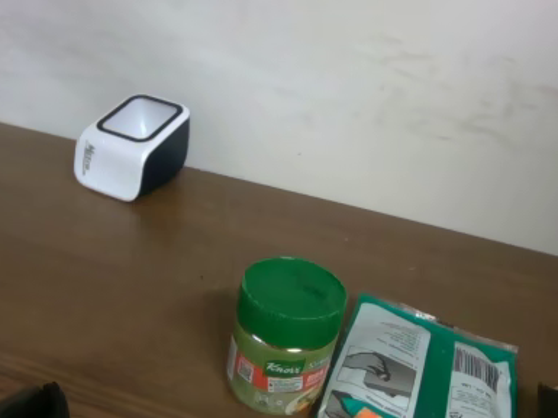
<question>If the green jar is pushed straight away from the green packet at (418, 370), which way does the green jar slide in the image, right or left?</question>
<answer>left</answer>
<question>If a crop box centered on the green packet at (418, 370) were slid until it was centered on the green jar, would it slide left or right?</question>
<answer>left</answer>
